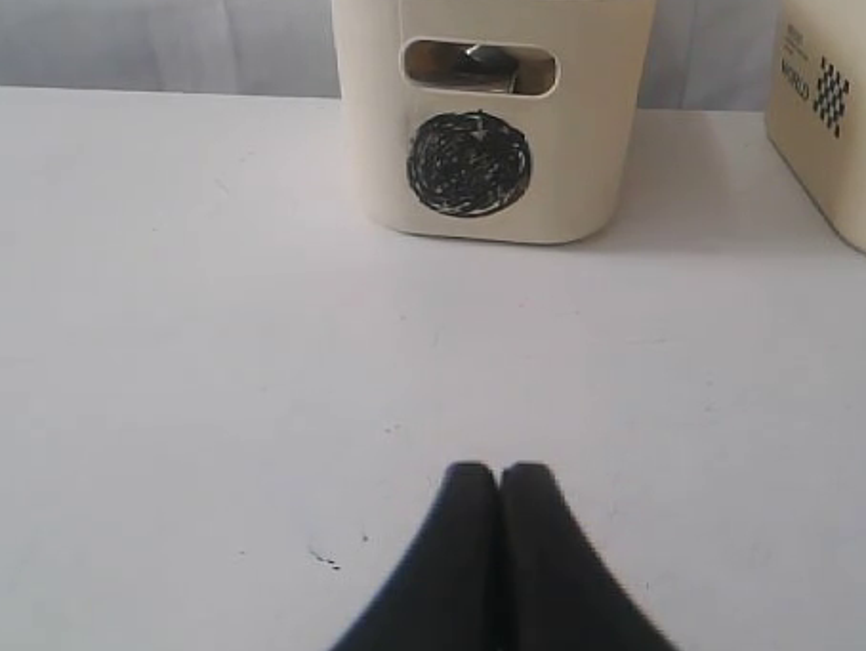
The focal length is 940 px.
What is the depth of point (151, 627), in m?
0.337
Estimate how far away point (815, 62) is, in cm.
65.9
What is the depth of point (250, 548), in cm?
37.0
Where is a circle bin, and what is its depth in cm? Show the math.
Location: (485, 165)
Edge pixels: (337, 57), (640, 77)
Size in the image = √((640 - 337)² + (77 - 57)²) = 304 px
True size ≈ 18.6 cm
Depth = focal length · true size / size in the image = 940 · 18.6 / 304 = 57.5 cm
